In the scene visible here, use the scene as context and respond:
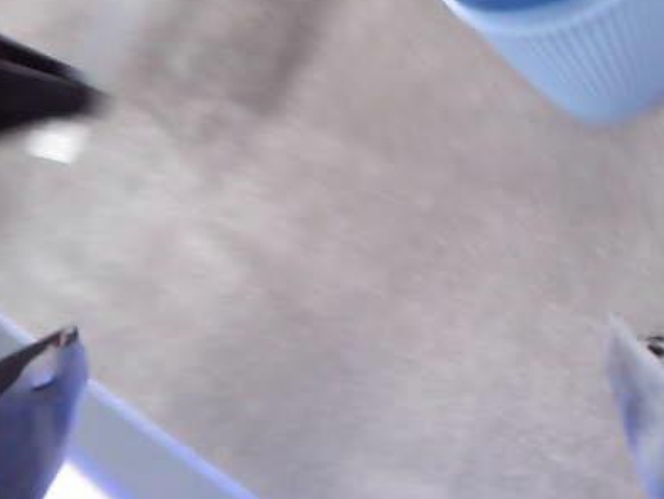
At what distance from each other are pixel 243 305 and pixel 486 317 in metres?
0.14

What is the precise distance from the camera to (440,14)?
0.39 meters

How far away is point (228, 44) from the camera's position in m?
0.47

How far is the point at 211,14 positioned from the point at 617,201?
29.2 centimetres

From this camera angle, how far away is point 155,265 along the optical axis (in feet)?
1.47

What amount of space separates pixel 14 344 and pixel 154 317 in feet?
0.40

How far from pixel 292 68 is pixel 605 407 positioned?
0.824 feet

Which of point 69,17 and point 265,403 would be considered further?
point 69,17

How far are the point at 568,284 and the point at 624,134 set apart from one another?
0.07 metres

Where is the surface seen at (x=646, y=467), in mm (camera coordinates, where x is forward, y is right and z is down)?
(121, 50, 34)

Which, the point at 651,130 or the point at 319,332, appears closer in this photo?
the point at 651,130

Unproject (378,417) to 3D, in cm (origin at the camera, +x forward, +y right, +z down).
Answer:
(34.8, 2.1, 7.5)

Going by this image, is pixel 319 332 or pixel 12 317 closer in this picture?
pixel 319 332

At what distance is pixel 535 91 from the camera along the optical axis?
0.35 metres

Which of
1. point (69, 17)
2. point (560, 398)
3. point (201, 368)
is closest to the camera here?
point (560, 398)

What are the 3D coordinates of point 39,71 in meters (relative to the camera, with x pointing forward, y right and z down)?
(0.337, -0.129, -0.079)

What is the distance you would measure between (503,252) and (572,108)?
0.07 meters

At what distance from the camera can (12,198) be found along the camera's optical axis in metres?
0.54

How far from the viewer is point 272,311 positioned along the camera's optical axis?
395 mm

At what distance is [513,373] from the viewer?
321 mm

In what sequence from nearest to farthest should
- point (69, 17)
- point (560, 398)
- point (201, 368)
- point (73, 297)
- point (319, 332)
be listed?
point (560, 398), point (319, 332), point (201, 368), point (73, 297), point (69, 17)

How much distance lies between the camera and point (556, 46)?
0.807 feet

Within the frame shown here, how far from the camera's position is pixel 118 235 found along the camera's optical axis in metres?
0.47
